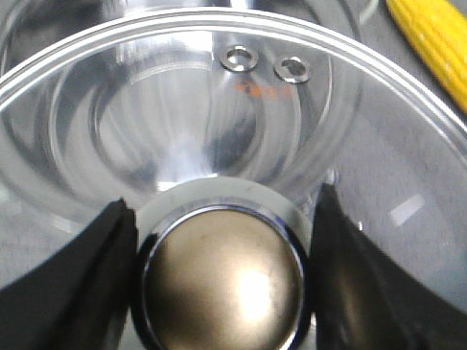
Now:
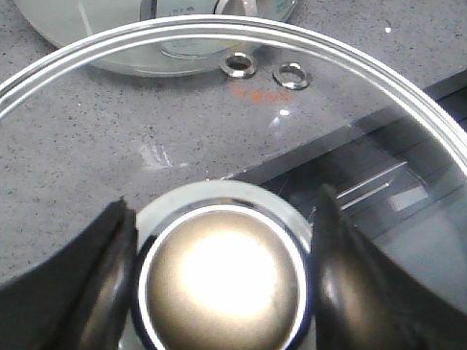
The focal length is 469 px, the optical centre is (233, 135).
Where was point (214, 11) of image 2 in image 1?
hidden
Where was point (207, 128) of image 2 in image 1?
hidden
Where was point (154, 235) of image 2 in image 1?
moved
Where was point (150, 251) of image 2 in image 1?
moved
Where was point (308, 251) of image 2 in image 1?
moved
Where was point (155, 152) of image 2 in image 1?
out of view
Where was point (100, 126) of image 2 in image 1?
hidden
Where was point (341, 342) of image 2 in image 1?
on the gripper
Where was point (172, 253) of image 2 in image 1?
moved
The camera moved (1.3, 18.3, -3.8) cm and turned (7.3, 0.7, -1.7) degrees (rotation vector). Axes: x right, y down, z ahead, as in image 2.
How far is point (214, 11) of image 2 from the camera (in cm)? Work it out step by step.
Match in image 1: hidden, so can't triangulate
Depth by eye ≈ 30.3 cm
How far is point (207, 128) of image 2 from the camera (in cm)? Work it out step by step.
Match in image 1: hidden, so can't triangulate
Depth by eye ≈ 35.8 cm
